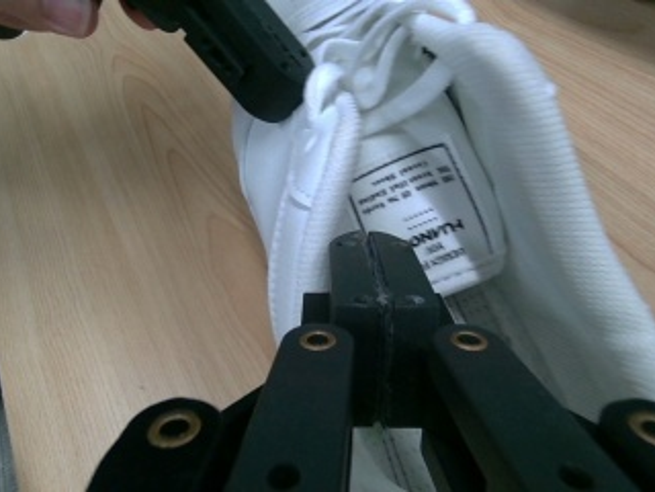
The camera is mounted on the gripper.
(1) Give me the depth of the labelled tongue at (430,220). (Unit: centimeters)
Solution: 11.3 cm
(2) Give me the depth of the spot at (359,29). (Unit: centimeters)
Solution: 13.0 cm
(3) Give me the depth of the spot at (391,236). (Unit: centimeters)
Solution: 10.8 cm
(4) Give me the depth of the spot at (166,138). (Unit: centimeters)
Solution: 26.3 cm
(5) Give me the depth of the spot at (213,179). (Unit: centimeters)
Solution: 23.8 cm
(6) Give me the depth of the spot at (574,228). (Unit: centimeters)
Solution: 9.0 cm
